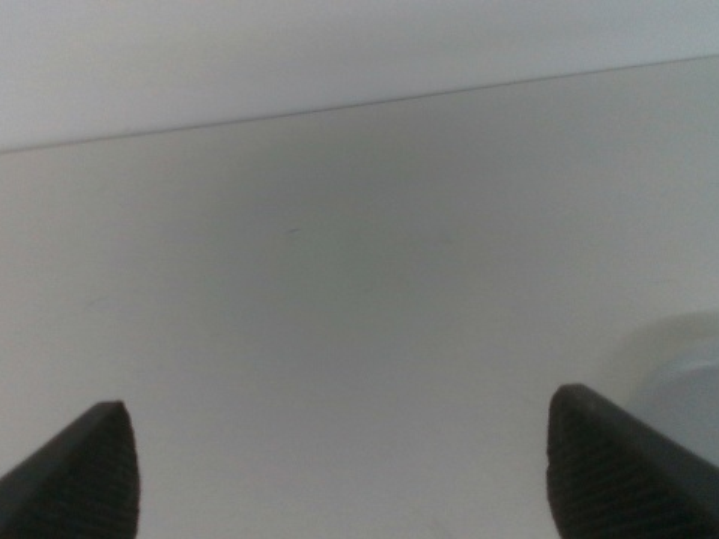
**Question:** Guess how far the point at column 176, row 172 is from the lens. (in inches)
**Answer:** Approximately 21.4 in

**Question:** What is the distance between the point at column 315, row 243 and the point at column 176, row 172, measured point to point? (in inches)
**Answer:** Approximately 5.3 in

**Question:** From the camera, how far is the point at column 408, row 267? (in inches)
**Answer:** Approximately 19.6 in

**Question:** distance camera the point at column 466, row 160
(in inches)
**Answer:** Approximately 22.2 in

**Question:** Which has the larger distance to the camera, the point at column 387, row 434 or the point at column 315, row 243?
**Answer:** The point at column 315, row 243

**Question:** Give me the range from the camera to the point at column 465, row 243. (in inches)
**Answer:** Approximately 20.3 in

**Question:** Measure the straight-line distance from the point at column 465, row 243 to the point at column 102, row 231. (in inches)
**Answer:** Approximately 10.8 in

